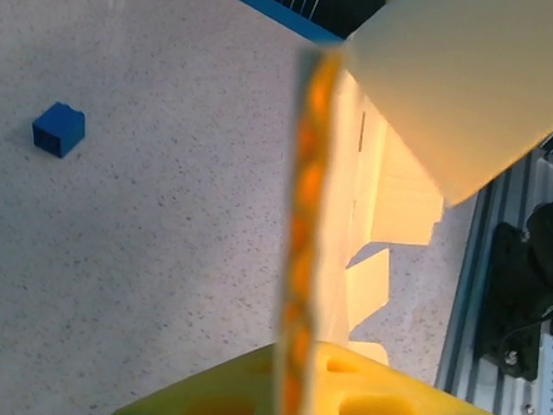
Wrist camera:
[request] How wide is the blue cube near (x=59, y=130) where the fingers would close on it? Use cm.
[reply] 5.1 centimeters
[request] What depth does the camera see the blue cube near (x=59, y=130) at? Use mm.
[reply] 463 millimeters
